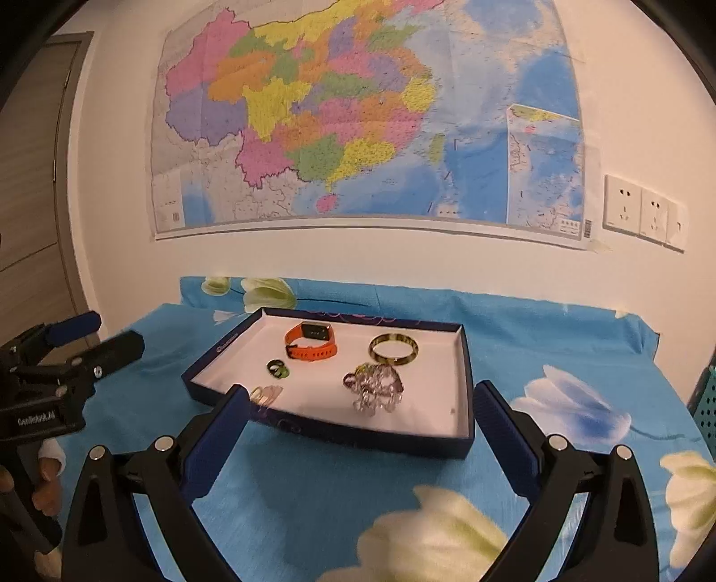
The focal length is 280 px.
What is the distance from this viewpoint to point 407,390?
27.8cm

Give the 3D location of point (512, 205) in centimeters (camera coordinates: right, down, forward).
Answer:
(22.0, -15.1, 33.2)

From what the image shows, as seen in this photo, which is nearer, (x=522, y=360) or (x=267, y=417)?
(x=267, y=417)

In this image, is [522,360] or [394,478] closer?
[394,478]

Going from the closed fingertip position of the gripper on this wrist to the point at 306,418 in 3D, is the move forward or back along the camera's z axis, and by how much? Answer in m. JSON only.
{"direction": "forward", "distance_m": 0.082}

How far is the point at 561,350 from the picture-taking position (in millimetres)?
314

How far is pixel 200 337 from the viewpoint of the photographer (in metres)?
0.379

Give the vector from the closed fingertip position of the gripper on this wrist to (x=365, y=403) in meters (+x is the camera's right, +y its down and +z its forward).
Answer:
(0.005, 0.056, 0.133)

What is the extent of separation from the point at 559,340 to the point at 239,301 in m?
0.571

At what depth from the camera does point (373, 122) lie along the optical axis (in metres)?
0.335

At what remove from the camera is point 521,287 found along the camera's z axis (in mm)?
375

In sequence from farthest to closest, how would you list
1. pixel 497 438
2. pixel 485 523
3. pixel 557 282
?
1. pixel 557 282
2. pixel 485 523
3. pixel 497 438

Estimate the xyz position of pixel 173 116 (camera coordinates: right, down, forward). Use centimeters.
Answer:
(-42.8, -44.4, 40.2)

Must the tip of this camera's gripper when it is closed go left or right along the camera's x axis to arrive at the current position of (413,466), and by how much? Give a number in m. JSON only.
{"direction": "right", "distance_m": 0.042}

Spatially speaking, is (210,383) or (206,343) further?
(206,343)

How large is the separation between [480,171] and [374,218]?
0.176 metres

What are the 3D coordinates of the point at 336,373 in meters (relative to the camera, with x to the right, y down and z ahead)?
(-0.027, 0.072, 0.307)

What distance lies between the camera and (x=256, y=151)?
0.400m

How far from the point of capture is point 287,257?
468 mm

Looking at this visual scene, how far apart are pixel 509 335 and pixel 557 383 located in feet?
0.412

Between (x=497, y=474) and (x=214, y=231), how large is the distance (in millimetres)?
596

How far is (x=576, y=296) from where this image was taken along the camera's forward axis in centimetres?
34.7

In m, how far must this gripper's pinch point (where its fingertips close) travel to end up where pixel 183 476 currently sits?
0.091

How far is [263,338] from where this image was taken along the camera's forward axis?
0.374 metres

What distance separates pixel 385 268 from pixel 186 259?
1.531 ft

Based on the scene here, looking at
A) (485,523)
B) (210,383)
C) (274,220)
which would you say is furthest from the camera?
(274,220)

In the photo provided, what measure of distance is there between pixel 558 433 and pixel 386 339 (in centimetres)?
24.3
